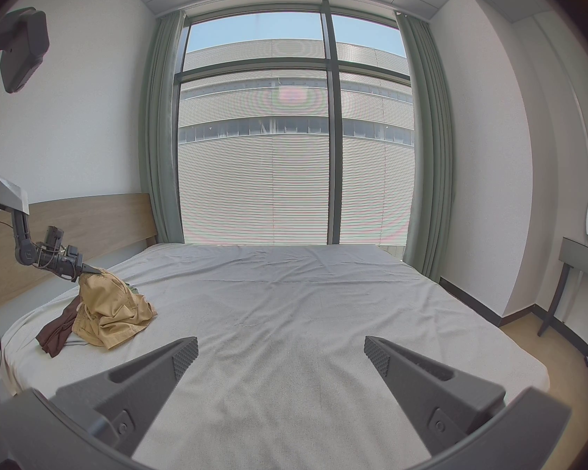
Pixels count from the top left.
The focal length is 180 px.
<question>Can you tell if point <190, 162> is more than 3m away from the camera?</question>
<answer>No</answer>
<question>How far is it from point <369, 264> over to point <303, 141>, in metres? Leave out the unit.</question>
<answer>1.12</answer>
<question>Compare the depth of point <369, 264> and point <264, 151>; which is closer to the camera?</question>
<answer>point <369, 264></answer>
<question>Does point <392, 313> appear deeper in the image than point <303, 141>?</question>
<answer>No</answer>
<question>How far into the scene is point <184, 195>, counting from the camera, in metres? Leave out the unit.</question>
<answer>1.47</answer>
